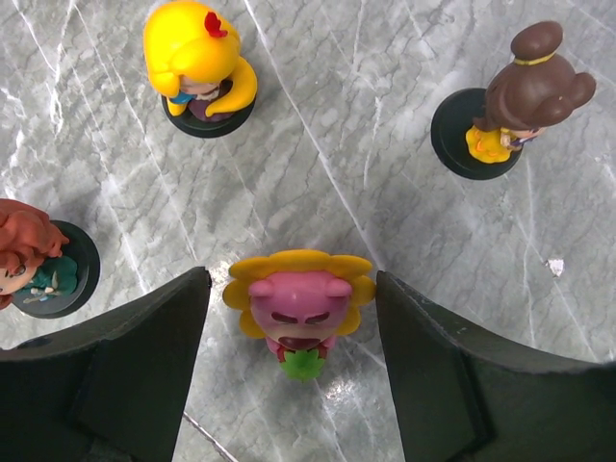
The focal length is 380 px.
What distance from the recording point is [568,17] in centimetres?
19.3

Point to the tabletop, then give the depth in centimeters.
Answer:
[385, 192], 18.5 centimeters

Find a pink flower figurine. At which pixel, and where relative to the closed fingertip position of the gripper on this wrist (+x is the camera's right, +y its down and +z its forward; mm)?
(300, 308), offset (4, 7, -23)

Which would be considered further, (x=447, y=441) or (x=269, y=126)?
(x=269, y=126)

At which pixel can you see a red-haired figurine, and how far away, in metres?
(30, 250), 0.142 metres

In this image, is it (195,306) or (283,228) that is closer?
(195,306)

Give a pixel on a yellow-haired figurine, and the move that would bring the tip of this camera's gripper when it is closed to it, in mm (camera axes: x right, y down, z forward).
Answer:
(197,59), offset (-32, -78, -20)

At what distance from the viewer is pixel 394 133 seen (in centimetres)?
18.7

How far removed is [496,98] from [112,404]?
0.522 feet

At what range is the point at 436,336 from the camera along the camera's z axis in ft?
0.270

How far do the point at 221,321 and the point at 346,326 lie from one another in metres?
0.066

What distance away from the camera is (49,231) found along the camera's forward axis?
152 millimetres

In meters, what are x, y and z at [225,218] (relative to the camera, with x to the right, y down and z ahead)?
(-0.039, -0.008, 0.183)

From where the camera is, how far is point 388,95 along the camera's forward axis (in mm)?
189

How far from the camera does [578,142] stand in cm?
18.8

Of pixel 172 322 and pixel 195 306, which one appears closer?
pixel 172 322

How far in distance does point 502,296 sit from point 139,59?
216mm

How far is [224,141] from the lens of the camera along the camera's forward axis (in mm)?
186

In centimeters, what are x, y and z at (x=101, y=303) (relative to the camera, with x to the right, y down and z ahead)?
(-9.9, 3.4, 18.0)

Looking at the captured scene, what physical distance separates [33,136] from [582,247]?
0.913ft

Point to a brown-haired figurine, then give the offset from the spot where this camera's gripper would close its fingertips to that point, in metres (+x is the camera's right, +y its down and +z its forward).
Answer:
(529, 91), offset (0.087, -0.069, -0.014)

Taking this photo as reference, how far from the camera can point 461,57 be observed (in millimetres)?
191
